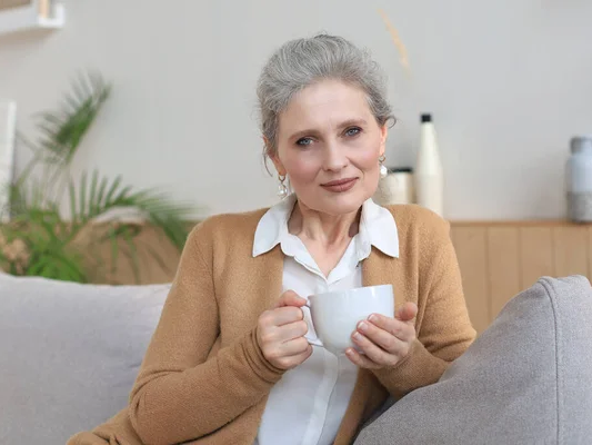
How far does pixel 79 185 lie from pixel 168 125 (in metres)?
0.56

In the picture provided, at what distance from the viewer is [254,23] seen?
3.07 m

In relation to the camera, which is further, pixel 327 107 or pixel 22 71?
pixel 22 71

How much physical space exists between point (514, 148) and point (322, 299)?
152cm

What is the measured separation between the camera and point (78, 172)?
11.9 feet

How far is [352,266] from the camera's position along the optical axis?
1.45 metres

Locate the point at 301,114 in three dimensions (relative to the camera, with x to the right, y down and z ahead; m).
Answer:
(0.01, -0.17, 1.36)

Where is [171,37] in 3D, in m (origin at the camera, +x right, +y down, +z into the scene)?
(-0.49, -0.72, 3.32)

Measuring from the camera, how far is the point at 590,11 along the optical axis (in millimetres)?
2347

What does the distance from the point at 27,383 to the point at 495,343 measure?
1.12 m

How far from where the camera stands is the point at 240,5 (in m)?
3.11

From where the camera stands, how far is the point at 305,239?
150 centimetres

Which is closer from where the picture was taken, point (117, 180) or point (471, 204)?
point (471, 204)

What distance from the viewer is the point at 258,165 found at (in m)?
3.04

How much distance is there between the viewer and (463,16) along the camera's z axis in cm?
256

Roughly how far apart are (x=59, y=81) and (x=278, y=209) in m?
2.42

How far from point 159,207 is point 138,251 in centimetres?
26

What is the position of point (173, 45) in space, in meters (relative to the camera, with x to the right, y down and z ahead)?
(-0.48, -0.69, 3.31)

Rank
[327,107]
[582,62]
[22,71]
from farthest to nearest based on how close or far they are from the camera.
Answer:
[22,71] > [582,62] > [327,107]

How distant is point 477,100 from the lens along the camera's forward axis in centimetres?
254

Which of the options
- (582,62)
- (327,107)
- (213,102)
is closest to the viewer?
(327,107)

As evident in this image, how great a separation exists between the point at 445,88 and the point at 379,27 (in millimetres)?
322

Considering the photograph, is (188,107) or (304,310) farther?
(188,107)
